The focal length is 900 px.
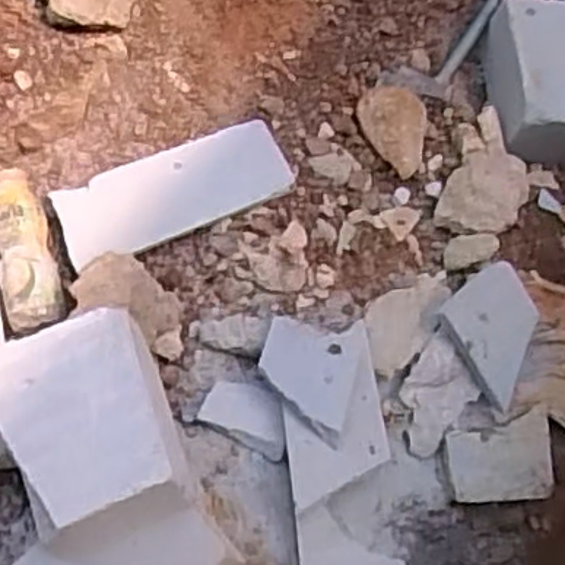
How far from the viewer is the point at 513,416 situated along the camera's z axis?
1.016 m

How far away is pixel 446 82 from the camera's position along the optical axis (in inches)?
47.29

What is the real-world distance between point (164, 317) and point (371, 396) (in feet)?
0.791

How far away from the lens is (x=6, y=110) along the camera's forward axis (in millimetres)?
1041

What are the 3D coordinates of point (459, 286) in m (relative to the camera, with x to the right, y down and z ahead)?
(0.209, 0.005, 1.057)

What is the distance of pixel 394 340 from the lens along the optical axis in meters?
1.003

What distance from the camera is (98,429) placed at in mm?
783

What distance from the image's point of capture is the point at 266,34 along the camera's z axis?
117.4 cm

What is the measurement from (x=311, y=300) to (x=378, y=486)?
238 millimetres

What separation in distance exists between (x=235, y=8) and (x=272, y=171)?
23.2cm

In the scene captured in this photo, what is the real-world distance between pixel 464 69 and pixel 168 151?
1.511 feet

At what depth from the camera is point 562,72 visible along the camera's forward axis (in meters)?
1.177

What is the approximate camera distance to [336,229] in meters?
1.106

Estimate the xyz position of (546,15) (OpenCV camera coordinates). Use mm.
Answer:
(369, -373, 1226)

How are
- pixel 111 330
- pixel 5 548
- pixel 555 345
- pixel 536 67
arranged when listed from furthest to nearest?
pixel 536 67 > pixel 555 345 > pixel 5 548 > pixel 111 330

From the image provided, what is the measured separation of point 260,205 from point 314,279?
0.111 meters

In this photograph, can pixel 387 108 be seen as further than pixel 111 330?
Yes

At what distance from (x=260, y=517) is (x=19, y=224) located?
0.409 meters

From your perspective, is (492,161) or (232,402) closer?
(232,402)

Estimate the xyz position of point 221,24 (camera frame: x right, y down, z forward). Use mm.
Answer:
(-79, -334, 1145)

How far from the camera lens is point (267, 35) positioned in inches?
46.25

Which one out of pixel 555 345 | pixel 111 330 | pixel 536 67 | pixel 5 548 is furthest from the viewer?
pixel 536 67

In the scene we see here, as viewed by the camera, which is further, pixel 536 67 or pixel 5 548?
pixel 536 67
